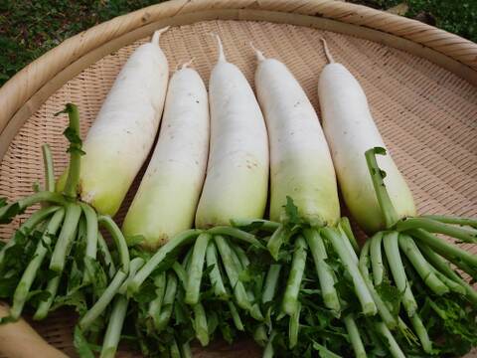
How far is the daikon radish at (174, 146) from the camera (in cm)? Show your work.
Edges: (200, 76), (145, 246)
Actual size ≈ 21.6 cm
Apparent size = √((200 − 145)² + (246 − 76)²) = 179 px
Focal length ≈ 360 px
Depth = focal length × actual size ÷ apparent size = 360 × 21.6 ÷ 179 = 43.4 cm
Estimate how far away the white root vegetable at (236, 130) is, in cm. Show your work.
Edges: (217, 34), (198, 227)
Actual size ≈ 26.0 cm
Apparent size = √((217 − 198)² + (227 − 34)²) = 194 px
Depth = focal length × actual size ÷ apparent size = 360 × 26.0 ÷ 194 = 48.2 cm
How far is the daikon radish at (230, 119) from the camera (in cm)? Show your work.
Edges: (218, 34), (198, 227)
Actual size ≈ 26.0 cm
Apparent size = √((218 − 198)² + (227 − 34)²) = 194 px
Depth = focal length × actual size ÷ apparent size = 360 × 26.0 ÷ 194 = 48.2 cm
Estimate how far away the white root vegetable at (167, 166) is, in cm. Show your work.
Edges: (200, 76), (144, 247)
Actual size ≈ 21.8 cm
Apparent size = √((200 − 144)² + (247 − 76)²) = 180 px
Depth = focal length × actual size ÷ apparent size = 360 × 21.8 ÷ 180 = 43.6 cm
